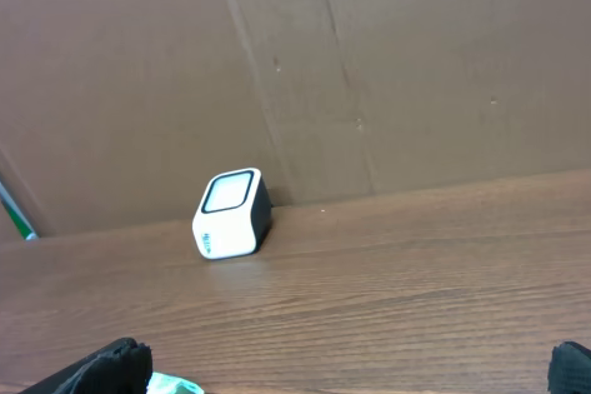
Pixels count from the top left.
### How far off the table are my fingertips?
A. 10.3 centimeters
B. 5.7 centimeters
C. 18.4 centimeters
C.

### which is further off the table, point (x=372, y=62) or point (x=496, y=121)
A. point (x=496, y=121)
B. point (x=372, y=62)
B.

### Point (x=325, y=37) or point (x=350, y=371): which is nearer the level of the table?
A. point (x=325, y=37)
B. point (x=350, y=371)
B.

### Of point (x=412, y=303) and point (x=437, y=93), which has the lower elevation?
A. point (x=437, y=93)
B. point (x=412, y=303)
B.

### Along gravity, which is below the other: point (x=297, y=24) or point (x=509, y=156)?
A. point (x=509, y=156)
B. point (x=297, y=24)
A.

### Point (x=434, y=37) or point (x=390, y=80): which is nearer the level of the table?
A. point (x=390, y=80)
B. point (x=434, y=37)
A.

